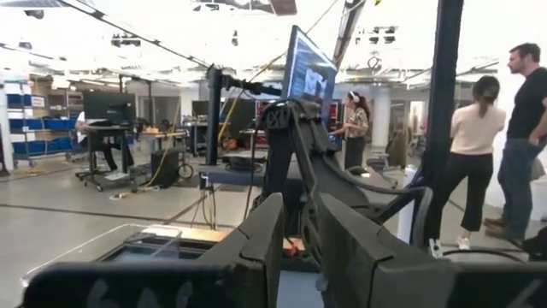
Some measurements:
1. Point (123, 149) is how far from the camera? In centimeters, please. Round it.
432 centimeters
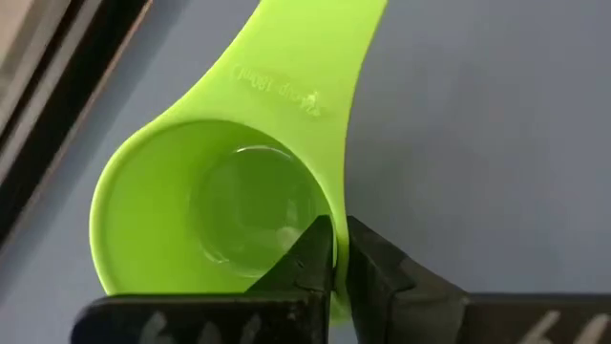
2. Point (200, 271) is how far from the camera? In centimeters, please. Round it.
12 centimeters
